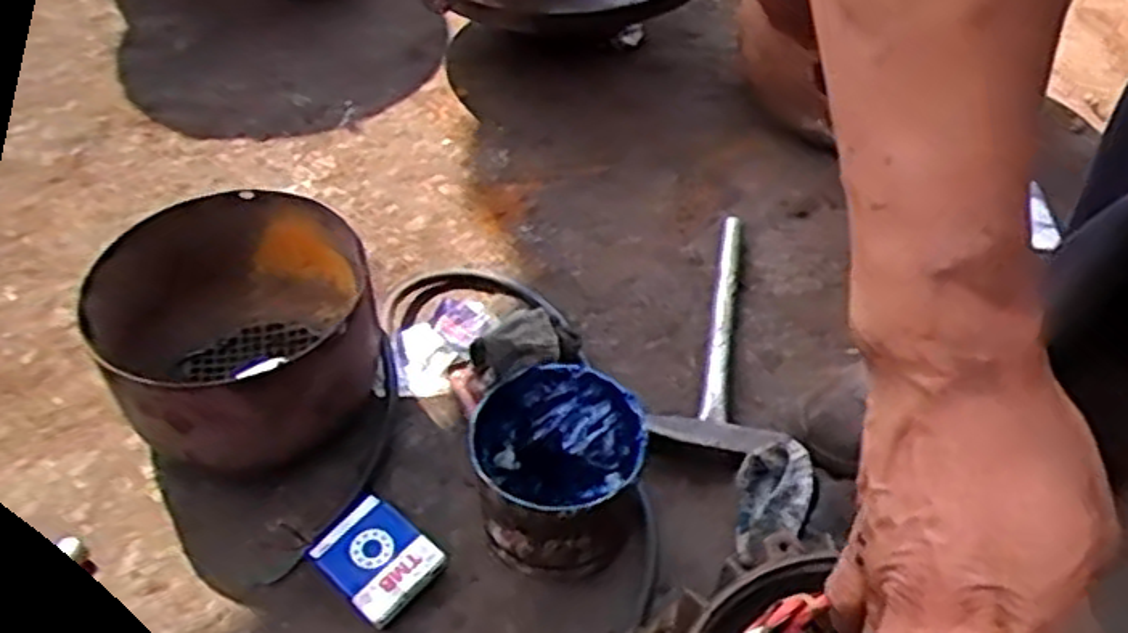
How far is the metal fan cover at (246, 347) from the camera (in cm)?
76.4
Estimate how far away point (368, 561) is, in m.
0.677
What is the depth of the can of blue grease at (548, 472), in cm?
70.2
